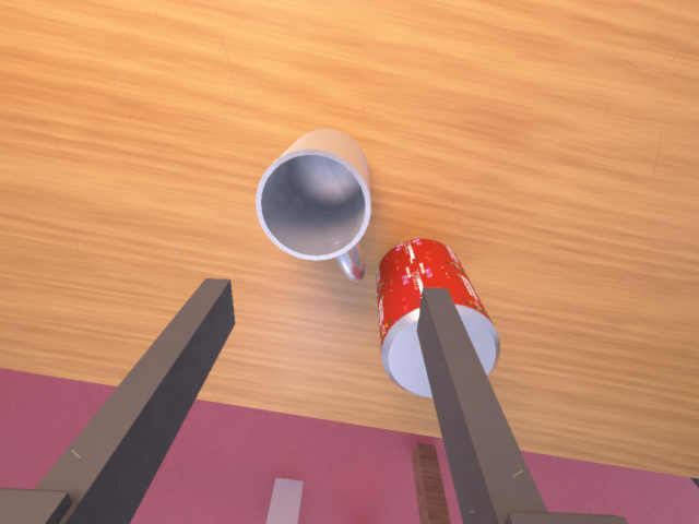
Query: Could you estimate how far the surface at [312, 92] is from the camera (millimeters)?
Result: It's about 272 millimeters away.
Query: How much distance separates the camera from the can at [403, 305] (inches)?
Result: 9.3 inches.
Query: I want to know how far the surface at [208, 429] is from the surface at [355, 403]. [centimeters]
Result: Roughly 139.5 centimeters.
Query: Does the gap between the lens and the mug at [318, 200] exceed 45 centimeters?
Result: No
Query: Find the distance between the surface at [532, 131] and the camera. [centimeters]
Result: It's about 28.0 centimeters away.
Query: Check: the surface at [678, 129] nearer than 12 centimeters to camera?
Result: No
